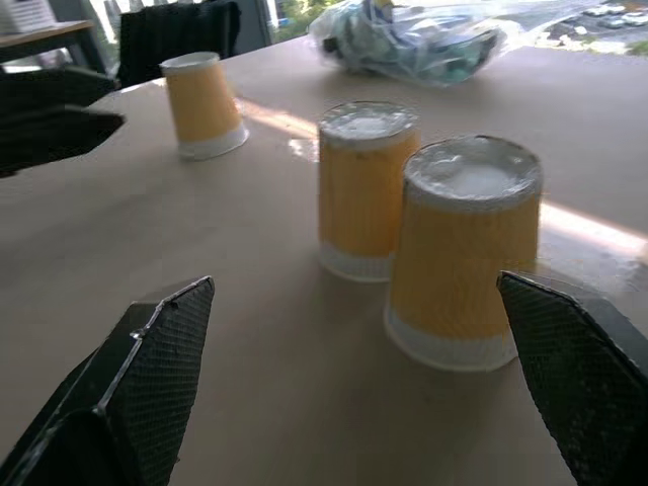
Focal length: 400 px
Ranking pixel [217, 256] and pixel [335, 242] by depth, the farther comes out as pixel [217, 256].
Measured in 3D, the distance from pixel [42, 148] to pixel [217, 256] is 12 cm.
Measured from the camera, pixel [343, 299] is 22 cm away.
